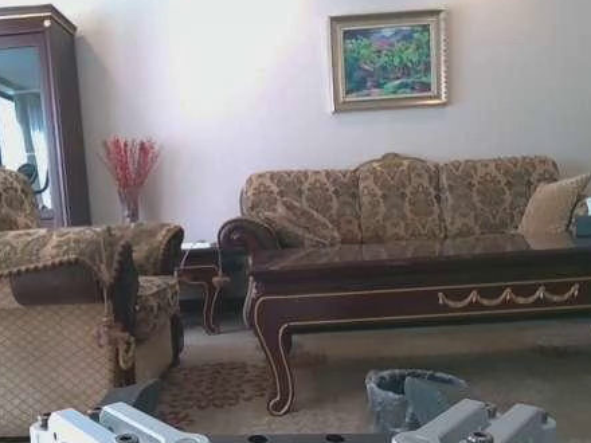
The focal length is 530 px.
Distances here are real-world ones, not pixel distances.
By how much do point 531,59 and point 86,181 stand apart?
127.87 inches

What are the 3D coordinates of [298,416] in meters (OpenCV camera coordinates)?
(0.012, 0.657, 1.735)

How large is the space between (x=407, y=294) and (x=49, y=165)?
8.608 ft

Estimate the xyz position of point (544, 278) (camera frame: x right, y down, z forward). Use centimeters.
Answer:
(81.2, 19.0, 177.6)

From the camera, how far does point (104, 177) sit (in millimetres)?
3796

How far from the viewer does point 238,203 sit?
3840 millimetres

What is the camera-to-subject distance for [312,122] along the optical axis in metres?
3.85

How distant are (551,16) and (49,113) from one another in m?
3.45

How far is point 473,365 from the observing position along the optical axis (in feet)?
7.28

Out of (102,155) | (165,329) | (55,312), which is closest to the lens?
(55,312)

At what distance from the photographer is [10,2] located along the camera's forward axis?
3765 mm

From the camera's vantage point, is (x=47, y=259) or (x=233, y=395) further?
(x=233, y=395)

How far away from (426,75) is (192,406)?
2.90 m

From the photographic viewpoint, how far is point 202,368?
2.34 meters

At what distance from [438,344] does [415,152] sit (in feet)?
5.53

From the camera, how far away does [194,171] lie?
382.6 centimetres

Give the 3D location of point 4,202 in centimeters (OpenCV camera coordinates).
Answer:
(-117.5, -8.0, 207.2)

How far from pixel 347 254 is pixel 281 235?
1.08 meters

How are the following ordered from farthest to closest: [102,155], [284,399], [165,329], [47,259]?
[102,155] > [165,329] > [284,399] > [47,259]

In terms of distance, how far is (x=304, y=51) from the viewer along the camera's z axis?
384.6 centimetres

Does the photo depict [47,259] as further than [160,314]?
No

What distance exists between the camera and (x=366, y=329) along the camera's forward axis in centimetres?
280.4

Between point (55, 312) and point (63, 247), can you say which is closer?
point (63, 247)
